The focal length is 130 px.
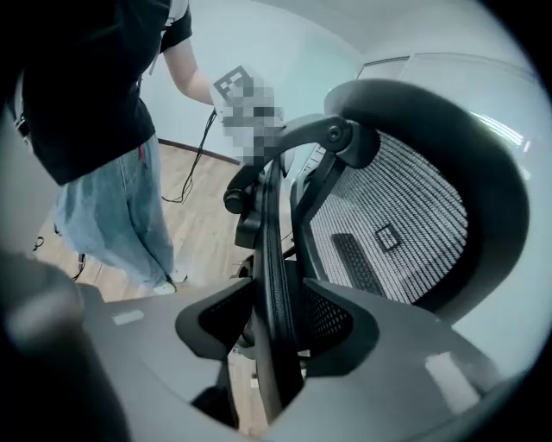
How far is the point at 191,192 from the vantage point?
51.95 inches

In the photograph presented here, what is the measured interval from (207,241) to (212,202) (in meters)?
0.495

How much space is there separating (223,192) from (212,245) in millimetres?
734

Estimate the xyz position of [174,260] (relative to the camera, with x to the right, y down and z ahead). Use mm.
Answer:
(-791, 329, 832)

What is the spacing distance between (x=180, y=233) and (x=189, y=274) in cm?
38.2

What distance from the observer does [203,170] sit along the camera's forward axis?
65.46 inches

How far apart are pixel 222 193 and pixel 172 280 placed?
1.090 metres

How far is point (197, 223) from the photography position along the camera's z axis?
3.703 feet

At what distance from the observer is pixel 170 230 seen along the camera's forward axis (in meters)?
0.953

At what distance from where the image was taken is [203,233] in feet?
3.579

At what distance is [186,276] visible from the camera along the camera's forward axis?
80.6cm

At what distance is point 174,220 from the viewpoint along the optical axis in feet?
3.368

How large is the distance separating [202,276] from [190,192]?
97.3 cm

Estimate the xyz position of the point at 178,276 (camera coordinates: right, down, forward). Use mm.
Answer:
(-708, 426, 766)

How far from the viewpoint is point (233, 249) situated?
3.682ft

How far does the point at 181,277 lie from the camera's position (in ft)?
2.537

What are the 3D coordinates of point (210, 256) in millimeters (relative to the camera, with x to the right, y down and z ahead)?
(-549, 325, 995)
